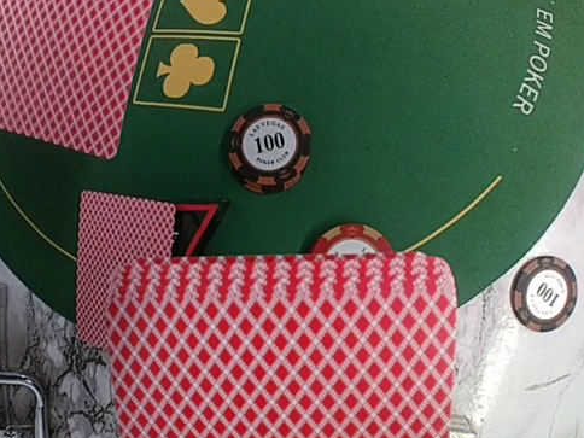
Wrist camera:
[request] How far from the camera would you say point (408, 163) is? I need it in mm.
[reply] 193
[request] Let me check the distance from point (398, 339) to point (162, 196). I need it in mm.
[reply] 170
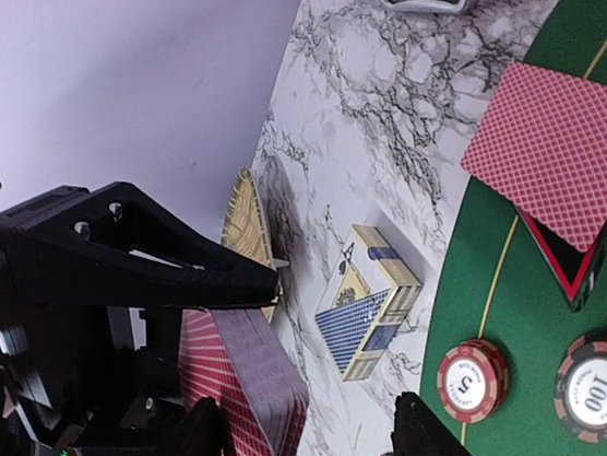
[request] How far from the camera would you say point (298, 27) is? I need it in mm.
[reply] 434
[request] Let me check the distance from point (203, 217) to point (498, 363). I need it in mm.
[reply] 562
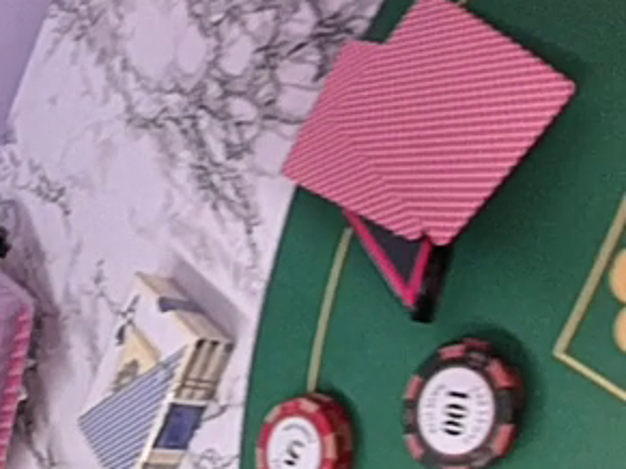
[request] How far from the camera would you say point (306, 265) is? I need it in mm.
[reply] 290
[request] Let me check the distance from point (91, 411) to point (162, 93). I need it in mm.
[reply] 177
